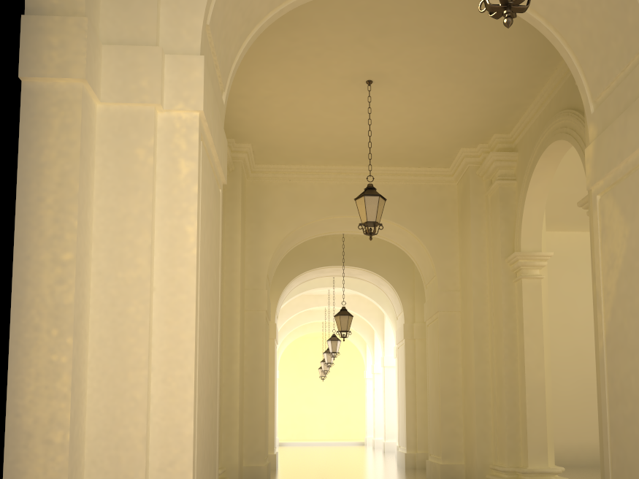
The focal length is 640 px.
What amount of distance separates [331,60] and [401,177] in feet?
14.2

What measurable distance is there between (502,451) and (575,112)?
580 cm

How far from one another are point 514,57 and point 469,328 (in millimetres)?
5015

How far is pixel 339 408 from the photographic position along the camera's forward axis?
38.4 meters

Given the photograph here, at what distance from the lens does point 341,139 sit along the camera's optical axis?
495 inches

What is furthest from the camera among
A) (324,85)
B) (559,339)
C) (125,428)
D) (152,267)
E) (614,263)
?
(559,339)

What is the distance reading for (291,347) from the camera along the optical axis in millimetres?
39368

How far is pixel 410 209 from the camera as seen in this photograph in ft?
45.3

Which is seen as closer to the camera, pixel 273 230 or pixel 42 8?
pixel 42 8

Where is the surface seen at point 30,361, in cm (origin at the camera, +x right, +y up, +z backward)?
(-183, -77, -404)

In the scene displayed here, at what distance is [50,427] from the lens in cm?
393

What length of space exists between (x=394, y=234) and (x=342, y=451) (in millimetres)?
14679

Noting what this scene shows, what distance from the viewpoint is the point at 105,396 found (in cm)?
428

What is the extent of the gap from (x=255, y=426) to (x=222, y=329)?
2211 mm

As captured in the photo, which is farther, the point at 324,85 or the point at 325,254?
the point at 325,254

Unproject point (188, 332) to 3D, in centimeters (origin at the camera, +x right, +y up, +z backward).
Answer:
(-93, -65, -452)

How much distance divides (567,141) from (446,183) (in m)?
4.09

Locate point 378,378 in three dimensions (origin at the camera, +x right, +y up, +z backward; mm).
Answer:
(2814, -6566, -29845)

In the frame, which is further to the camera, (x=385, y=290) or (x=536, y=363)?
(x=385, y=290)

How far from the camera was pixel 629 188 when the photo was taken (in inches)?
222

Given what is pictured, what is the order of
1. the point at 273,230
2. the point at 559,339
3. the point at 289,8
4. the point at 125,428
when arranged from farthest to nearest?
the point at 559,339
the point at 273,230
the point at 289,8
the point at 125,428

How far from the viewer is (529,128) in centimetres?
1153

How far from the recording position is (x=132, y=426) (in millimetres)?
4227
